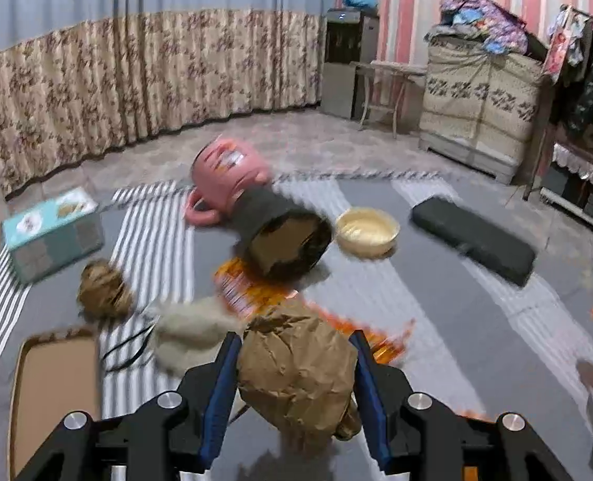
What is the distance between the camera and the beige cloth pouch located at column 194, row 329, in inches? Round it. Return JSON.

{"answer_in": 8}

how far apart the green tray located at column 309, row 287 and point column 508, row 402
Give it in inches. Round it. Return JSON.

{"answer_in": null}

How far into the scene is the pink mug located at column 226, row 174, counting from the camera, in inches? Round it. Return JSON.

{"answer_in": 12}

